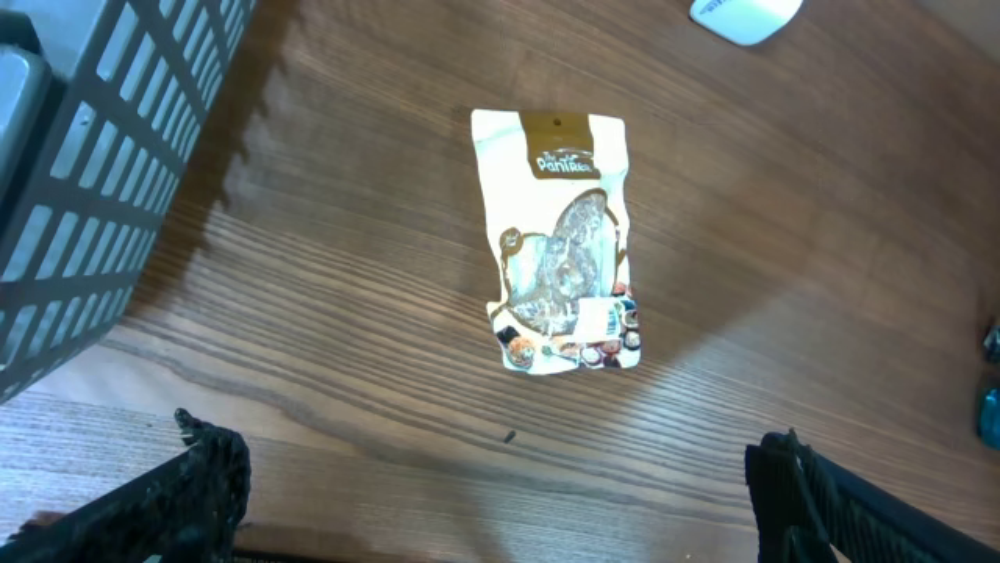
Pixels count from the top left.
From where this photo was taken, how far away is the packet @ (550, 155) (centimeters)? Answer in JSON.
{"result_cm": 42.8}
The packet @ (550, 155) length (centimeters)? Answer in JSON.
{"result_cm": 22.3}
